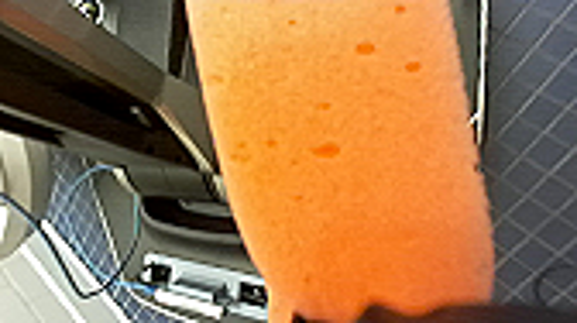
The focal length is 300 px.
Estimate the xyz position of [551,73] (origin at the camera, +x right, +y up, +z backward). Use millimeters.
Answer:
(470, 157, -516)

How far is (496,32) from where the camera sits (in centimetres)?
54.1

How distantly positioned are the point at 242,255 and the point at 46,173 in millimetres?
407

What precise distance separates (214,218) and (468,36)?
39.2cm

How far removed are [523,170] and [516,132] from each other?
2.77 inches

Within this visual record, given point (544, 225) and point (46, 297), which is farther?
point (46, 297)

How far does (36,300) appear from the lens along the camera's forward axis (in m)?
0.978

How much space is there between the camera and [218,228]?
41.0cm

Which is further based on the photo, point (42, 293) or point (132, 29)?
point (42, 293)

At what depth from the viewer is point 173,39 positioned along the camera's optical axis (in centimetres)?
48.1

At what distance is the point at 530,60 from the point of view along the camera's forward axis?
525 millimetres

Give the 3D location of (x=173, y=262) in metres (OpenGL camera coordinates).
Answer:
(-0.161, -0.149, -0.452)

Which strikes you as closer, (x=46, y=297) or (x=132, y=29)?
(x=132, y=29)

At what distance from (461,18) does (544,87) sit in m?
0.336

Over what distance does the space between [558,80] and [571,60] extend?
0.037 meters

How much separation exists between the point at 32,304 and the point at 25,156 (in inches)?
30.28

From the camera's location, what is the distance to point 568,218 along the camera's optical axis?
525 mm

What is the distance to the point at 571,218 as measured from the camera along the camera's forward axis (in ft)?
1.718

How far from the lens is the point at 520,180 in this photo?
1.796ft

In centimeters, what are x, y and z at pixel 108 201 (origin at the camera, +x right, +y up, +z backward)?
(-29.2, -6.3, -50.7)

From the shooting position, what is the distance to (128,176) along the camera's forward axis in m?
0.384
